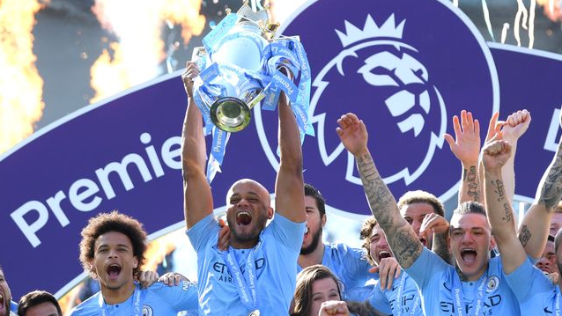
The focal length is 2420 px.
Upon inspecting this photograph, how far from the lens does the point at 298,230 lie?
9297 millimetres

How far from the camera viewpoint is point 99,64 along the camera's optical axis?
13885 millimetres

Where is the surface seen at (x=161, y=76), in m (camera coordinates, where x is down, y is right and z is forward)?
(-0.47, -0.69, 13.97)

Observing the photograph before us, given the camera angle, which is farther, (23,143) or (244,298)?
(23,143)

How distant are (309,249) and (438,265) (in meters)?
1.46

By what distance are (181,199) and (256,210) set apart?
439 centimetres

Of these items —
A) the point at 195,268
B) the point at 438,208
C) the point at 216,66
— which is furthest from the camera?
the point at 195,268

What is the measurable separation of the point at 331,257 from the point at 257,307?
2.29 meters

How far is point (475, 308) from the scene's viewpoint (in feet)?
31.6

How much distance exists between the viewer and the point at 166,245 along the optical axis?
13762 millimetres

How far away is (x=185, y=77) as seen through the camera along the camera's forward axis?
9451mm

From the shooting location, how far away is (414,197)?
11.1 meters

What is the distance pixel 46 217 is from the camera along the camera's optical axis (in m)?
13.7

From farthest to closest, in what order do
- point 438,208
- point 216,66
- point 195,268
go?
point 195,268 > point 438,208 > point 216,66

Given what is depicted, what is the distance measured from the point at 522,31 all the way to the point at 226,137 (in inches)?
189

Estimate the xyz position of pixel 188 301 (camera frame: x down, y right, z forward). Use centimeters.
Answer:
(63, -40, 1057)

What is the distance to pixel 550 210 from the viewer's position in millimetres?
9905

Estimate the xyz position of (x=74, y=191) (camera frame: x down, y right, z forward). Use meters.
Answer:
(0.19, -1.17, 13.71)

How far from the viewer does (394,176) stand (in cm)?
1356

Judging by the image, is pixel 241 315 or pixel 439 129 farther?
pixel 439 129

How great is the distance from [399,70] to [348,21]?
42cm

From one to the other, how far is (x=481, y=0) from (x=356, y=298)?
12.0 feet

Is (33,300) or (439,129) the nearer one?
(33,300)
